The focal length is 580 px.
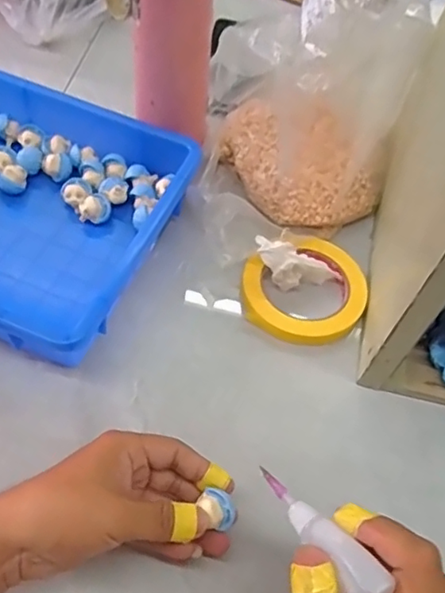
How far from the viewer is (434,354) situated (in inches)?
19.27

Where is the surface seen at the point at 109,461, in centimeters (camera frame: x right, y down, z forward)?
(-7.2, 10.4, 36.0)

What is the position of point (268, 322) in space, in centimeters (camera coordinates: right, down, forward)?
(4.0, 2.3, 50.5)

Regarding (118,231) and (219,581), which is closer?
(219,581)

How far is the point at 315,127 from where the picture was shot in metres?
0.60

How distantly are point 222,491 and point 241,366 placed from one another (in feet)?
0.41

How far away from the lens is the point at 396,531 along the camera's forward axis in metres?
0.28

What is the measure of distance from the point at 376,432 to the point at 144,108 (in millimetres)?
351

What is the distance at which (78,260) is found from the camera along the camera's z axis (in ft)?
1.77

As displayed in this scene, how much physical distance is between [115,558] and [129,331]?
19.0cm

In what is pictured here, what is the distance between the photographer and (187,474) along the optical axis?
0.39 m

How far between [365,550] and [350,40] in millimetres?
385

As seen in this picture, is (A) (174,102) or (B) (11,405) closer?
(B) (11,405)

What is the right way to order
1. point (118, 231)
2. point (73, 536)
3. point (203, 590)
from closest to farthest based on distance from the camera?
point (73, 536), point (203, 590), point (118, 231)

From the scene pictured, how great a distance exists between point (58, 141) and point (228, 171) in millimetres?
168

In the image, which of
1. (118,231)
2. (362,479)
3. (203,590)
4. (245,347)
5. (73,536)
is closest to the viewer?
(73,536)

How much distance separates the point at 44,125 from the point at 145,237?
0.19 metres

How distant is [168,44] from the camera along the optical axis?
499 mm

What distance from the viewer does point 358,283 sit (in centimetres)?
52.7

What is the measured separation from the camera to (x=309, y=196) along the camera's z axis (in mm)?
563

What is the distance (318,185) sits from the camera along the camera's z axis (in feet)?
1.86

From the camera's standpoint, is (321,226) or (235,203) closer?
(235,203)

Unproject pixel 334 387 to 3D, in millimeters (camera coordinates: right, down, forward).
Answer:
(94, 76, 485)
